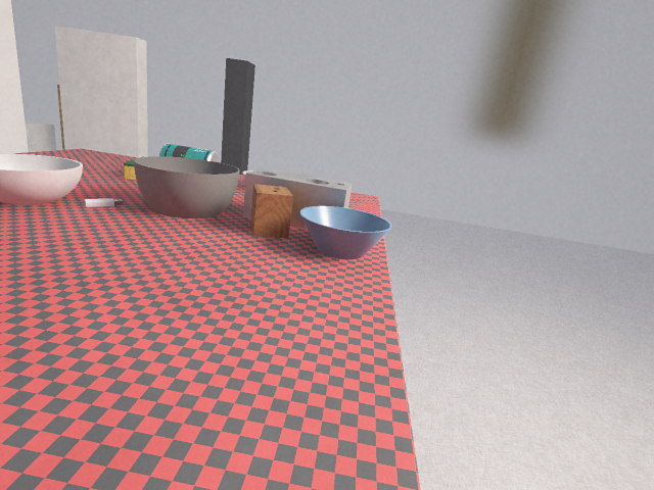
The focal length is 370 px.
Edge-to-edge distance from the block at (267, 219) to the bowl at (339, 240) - 0.016 meters
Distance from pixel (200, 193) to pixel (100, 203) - 0.152 meters
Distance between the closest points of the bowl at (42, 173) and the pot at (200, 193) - 0.071 meters
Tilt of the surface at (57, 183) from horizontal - 70 deg
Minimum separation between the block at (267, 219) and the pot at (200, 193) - 0.037 meters
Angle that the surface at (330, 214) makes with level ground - 59 deg
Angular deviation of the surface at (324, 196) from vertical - 0 deg
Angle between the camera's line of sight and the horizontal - 18 deg
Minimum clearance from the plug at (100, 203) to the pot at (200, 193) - 0.029 meters
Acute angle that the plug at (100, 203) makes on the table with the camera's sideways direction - 43 deg
